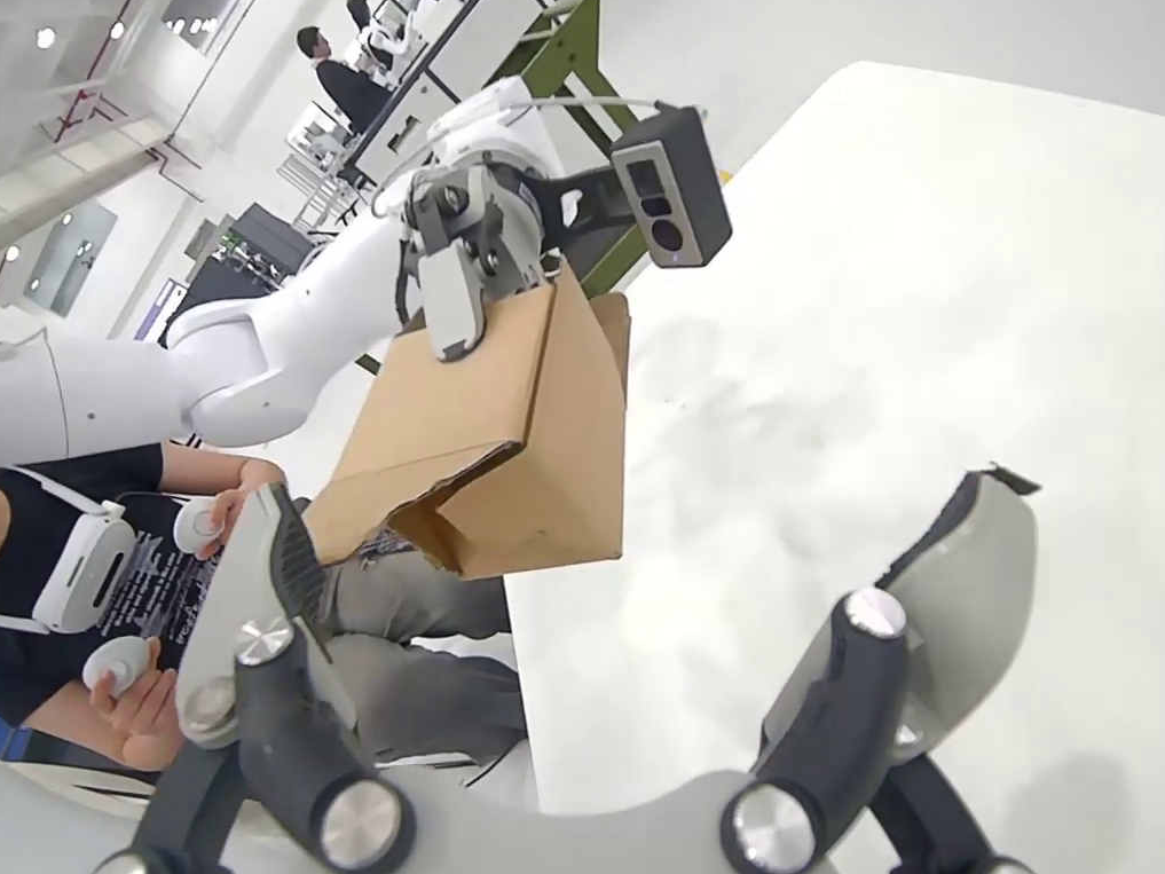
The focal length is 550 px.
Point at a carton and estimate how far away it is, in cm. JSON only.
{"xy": [495, 457], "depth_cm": 17.7}
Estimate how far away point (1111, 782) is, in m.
0.195
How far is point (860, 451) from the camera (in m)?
0.344
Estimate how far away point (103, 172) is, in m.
4.485
